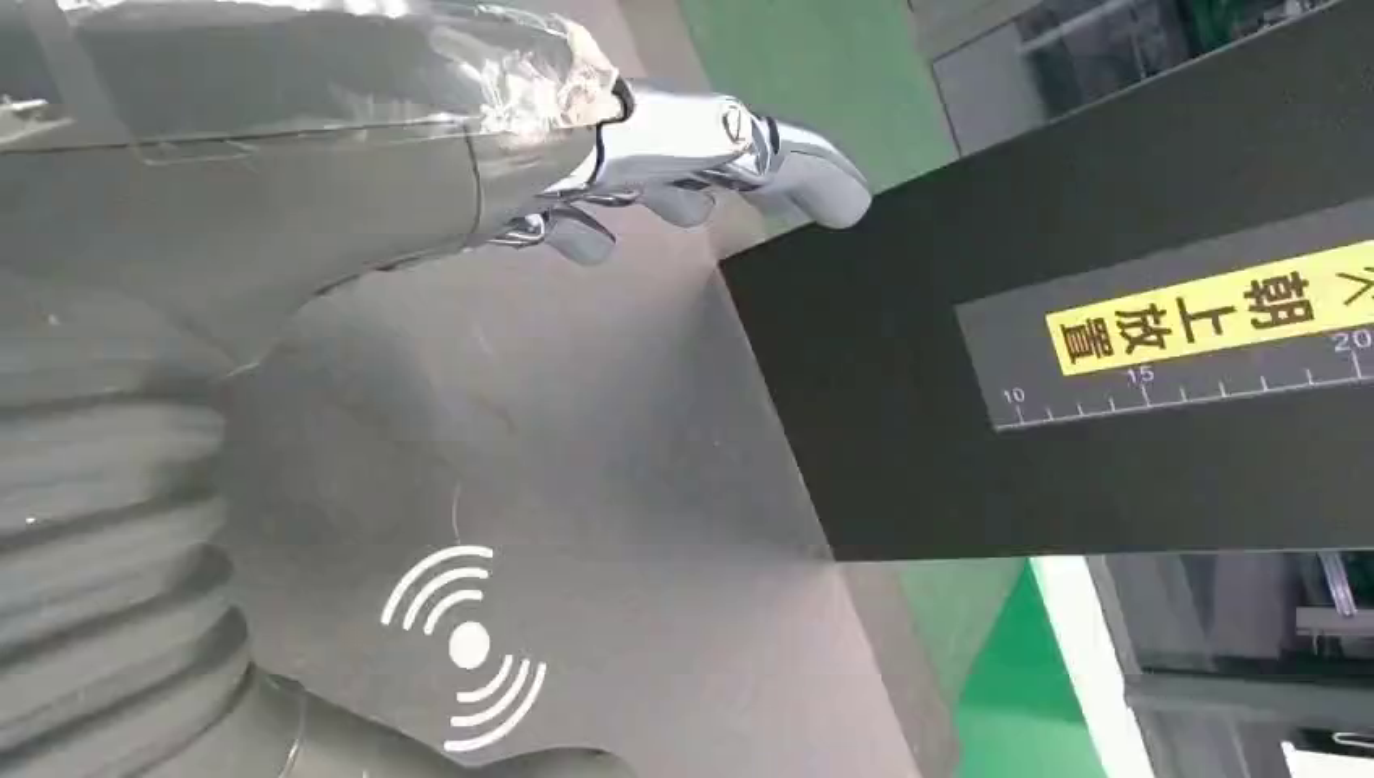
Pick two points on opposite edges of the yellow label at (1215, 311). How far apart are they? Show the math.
Real size: about 2.1 cm
Edges: (1208, 277), (1224, 348)
Apparent size = sqrt((1224 - 1208)^2 + (348 - 277)^2) = 73 px
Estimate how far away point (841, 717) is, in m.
0.30
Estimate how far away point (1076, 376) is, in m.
0.22
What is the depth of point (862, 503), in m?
0.29
